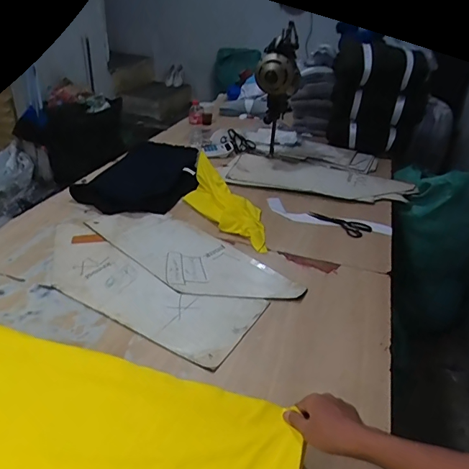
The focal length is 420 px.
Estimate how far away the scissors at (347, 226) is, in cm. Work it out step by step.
Opposite edges: (308, 215), (371, 228)
True size parallel to the image plane: about 22.1 cm
Size in the image = sqrt((371 - 308)^2 + (228 - 215)^2) = 64 px
Depth = focal length * true size / size in the image = 420 * 22.1 / 64 = 145.0 cm
